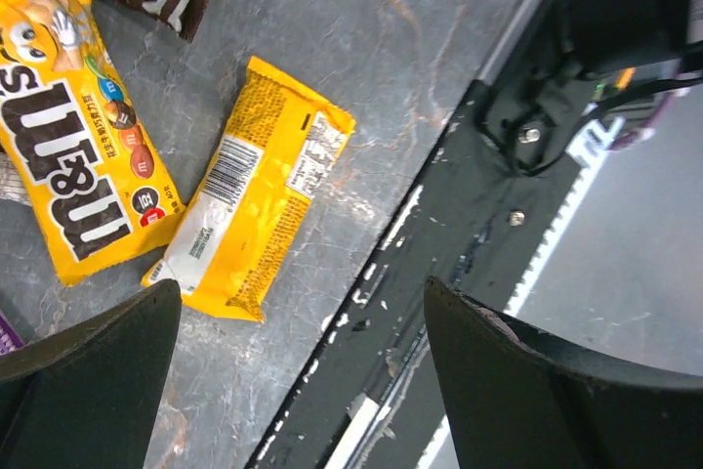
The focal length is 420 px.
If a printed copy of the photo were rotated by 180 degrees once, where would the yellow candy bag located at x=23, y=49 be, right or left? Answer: Right.
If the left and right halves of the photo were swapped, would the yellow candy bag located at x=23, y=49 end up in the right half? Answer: Yes.
